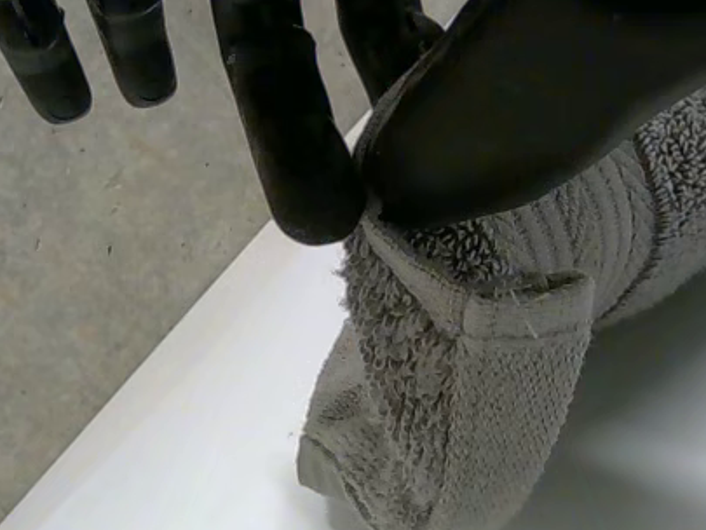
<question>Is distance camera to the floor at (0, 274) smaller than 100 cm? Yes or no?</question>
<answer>yes</answer>
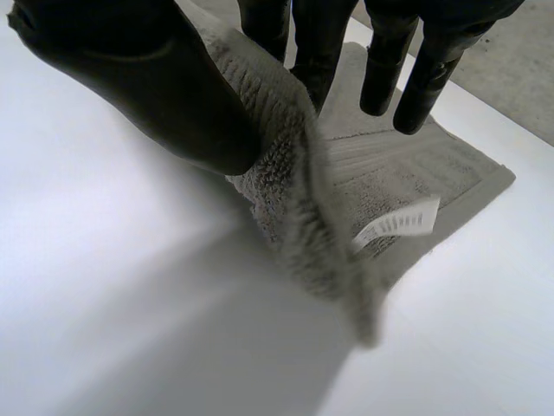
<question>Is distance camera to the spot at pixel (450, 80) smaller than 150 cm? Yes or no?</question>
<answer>yes</answer>
